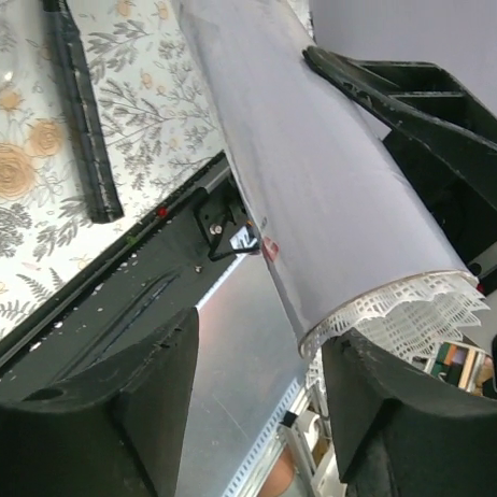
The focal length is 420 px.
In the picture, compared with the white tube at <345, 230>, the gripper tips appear lower.
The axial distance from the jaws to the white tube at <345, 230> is 1 cm.
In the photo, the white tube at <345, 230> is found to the right of the gripper.
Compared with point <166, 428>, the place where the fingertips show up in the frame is higher.
